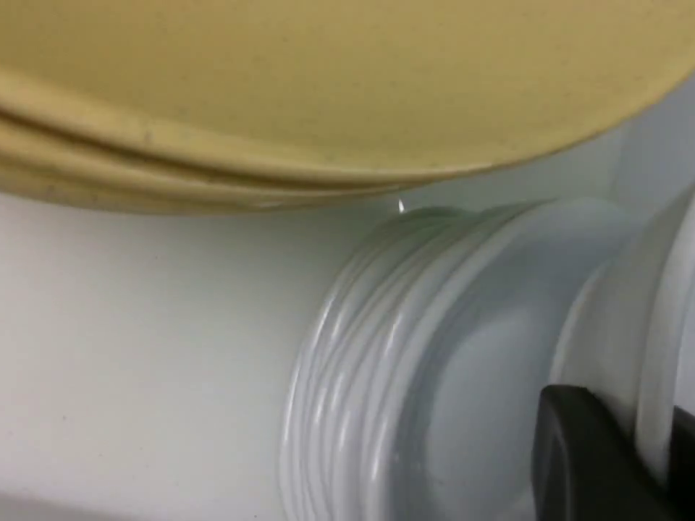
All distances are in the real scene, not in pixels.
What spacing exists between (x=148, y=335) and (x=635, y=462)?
5.88 inches

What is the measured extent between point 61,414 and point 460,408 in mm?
114

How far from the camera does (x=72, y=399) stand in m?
0.19

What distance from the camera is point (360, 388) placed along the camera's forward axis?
0.17m

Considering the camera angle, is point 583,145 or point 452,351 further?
point 583,145

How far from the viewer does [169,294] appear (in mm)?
204

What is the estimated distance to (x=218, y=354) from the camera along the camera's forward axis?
0.21m

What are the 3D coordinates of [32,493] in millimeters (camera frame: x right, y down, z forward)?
(-89, 66, 187)

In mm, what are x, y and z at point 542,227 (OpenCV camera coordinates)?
(51, -9, 171)

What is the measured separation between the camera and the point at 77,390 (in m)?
0.19

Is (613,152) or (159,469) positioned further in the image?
(613,152)

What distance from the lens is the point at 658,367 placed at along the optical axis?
10.5cm

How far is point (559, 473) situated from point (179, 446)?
5.37 inches

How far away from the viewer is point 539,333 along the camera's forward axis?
0.590 feet

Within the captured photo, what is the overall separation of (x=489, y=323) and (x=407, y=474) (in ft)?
0.15

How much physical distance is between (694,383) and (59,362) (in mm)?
177

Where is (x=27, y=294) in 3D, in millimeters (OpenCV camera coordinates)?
(-90, 10, 186)

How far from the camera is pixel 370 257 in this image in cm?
18.9

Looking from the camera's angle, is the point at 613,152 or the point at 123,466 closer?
the point at 123,466

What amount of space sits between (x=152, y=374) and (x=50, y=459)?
36mm

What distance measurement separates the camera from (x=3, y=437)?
7.23 inches
